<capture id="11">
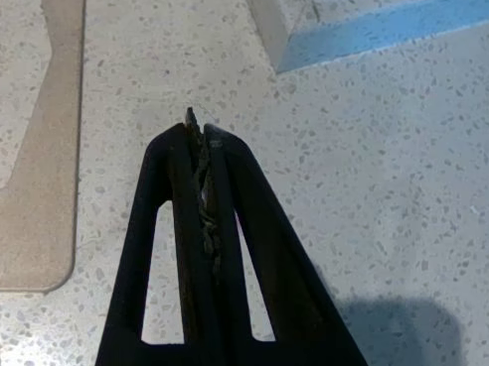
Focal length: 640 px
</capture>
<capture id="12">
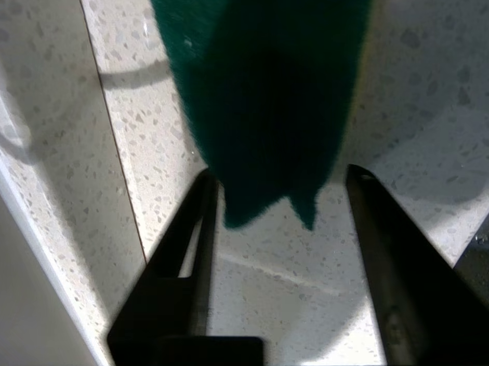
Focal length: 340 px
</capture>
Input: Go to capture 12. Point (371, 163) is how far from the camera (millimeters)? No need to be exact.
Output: Roughly 130 millimeters
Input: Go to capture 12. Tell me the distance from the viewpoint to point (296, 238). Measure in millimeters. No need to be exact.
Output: Roughly 164 millimeters
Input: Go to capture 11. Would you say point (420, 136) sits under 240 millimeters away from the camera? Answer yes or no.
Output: No
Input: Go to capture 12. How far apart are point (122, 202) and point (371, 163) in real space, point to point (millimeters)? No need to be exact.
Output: Roughly 120 millimeters
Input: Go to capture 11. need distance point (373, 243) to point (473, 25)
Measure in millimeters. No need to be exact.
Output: Roughly 142 millimeters
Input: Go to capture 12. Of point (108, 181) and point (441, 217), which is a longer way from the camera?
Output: Point (108, 181)
